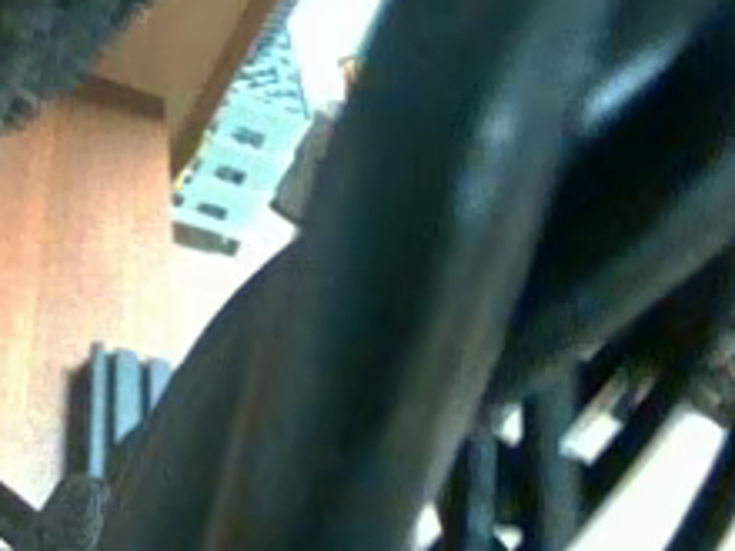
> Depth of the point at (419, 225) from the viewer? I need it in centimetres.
6
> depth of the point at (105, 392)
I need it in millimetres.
578
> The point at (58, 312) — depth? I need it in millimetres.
635
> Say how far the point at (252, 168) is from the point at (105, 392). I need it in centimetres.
160
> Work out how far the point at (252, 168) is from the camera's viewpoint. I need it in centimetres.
215
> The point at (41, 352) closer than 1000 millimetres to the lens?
Yes
